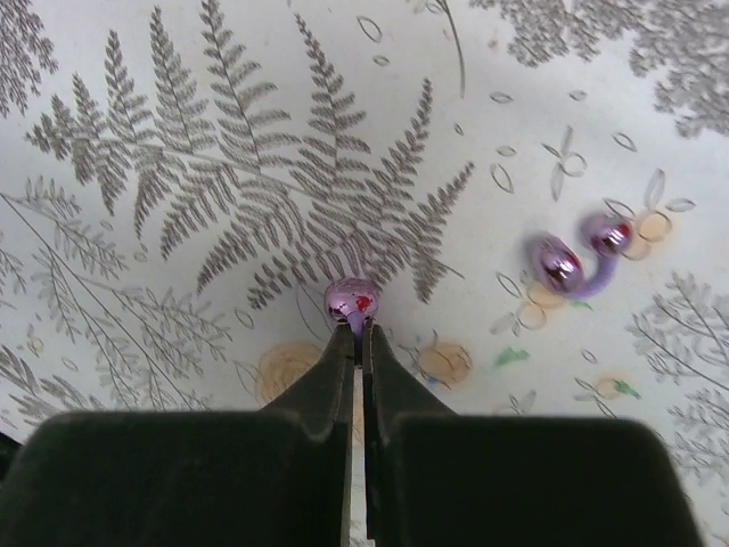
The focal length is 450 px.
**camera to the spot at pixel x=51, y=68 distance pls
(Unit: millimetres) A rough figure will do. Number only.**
152

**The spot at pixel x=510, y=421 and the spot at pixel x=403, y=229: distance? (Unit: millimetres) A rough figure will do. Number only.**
119

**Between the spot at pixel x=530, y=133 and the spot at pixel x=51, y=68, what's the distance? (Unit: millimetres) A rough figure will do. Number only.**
160

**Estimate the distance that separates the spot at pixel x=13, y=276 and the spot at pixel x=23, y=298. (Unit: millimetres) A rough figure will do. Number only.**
10

